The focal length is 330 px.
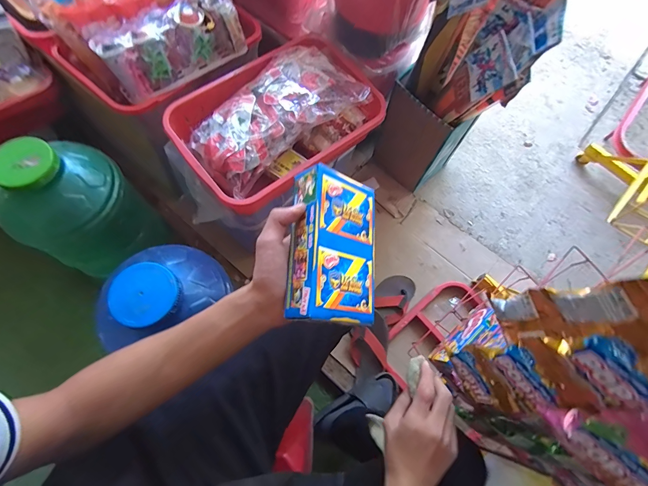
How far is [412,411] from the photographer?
413 millimetres

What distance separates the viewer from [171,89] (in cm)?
82.5

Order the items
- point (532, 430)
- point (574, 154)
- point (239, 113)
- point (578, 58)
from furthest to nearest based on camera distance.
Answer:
point (578, 58) → point (574, 154) → point (239, 113) → point (532, 430)

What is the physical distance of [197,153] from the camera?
76.5 centimetres

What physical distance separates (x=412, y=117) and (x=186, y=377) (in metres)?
1.063

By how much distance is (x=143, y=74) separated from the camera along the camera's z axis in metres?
0.757

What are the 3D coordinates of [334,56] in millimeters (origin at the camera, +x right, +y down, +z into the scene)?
(27, -493, 882)

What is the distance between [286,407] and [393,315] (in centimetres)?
65.5

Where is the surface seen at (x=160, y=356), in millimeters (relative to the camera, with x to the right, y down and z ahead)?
(-161, 112, 328)

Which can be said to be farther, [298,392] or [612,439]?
[298,392]

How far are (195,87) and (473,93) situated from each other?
641 millimetres

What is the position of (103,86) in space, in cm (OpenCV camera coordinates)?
(-59.9, -42.4, 90.3)

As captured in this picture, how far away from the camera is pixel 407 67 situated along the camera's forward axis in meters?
0.968

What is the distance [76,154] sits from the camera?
0.744 metres

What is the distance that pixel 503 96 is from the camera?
0.763 m

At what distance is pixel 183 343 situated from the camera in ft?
1.093

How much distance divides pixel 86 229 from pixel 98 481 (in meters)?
0.566

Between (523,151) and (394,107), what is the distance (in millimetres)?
602

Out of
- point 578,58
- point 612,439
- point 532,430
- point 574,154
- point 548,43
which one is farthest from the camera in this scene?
point 578,58

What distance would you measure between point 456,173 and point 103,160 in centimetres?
114.8

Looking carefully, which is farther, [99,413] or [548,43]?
[548,43]

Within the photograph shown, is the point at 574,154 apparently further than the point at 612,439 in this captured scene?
Yes

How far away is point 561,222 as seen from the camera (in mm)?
1253
